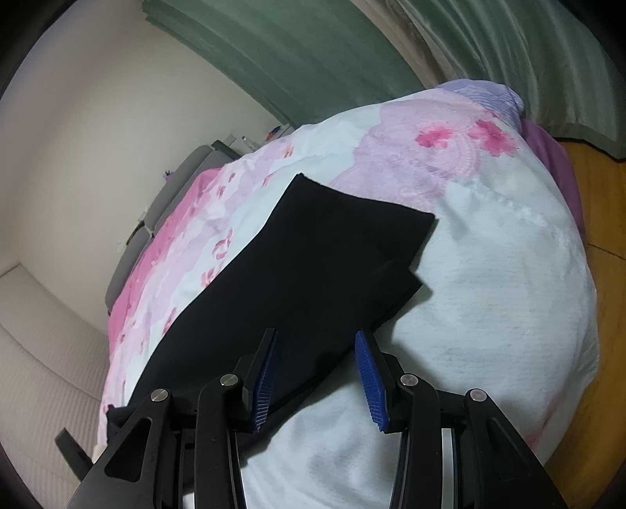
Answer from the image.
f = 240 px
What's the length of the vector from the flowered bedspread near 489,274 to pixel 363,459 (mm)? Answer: about 126 mm
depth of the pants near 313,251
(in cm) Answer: about 18.5 cm
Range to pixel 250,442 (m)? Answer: about 0.147 m
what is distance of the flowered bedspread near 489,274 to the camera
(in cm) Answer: about 10.8 cm
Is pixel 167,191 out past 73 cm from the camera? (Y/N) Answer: Y
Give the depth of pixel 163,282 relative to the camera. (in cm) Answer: about 56.7 cm
